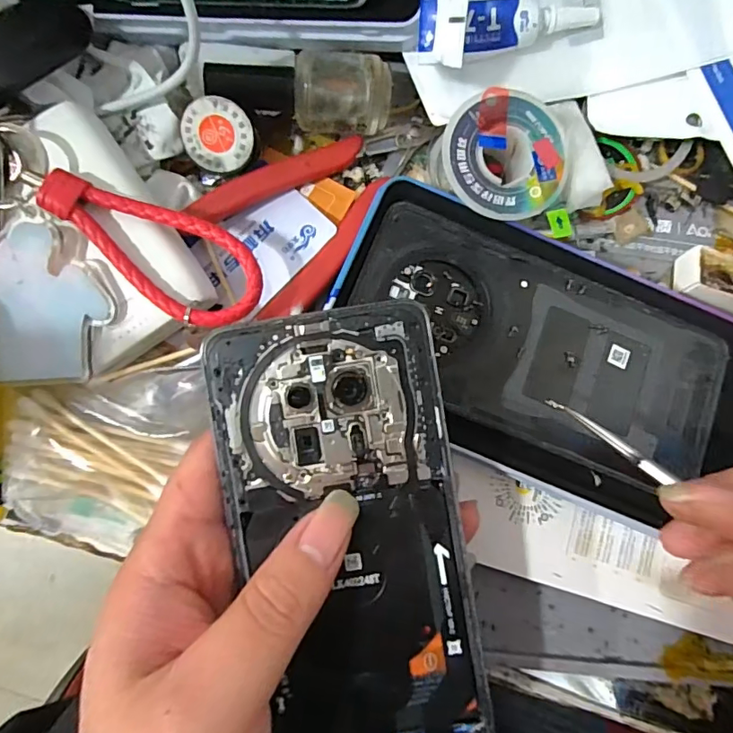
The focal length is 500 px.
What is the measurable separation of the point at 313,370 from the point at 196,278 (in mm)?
73

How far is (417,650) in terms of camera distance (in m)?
0.173

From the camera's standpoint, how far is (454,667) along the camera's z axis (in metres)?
0.174

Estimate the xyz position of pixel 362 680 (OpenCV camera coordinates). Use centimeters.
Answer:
(-0.1, 10.1, 17.4)

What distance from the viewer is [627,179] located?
8.90 inches

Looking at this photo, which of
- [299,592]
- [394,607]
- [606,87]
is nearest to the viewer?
[299,592]

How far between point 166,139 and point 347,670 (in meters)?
0.216

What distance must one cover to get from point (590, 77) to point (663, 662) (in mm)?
255

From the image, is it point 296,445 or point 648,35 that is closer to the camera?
point 296,445

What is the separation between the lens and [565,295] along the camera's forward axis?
0.686 ft

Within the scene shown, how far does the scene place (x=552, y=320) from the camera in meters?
0.208

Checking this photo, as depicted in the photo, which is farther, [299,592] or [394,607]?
[394,607]

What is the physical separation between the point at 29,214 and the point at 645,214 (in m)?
0.269

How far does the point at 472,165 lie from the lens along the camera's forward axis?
0.644ft

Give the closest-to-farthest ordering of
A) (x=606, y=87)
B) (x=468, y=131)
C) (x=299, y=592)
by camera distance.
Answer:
(x=299, y=592), (x=468, y=131), (x=606, y=87)

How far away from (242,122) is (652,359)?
200mm

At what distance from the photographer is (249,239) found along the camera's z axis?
0.723 feet

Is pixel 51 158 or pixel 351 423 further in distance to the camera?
pixel 51 158

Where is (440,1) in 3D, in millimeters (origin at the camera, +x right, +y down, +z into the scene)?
(28, -139, 176)

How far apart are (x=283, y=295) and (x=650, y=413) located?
0.529ft

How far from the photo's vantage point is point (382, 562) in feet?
0.558

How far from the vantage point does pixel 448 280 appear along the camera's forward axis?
206 millimetres

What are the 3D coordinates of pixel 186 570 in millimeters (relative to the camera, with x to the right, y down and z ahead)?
(-54, 61, 160)
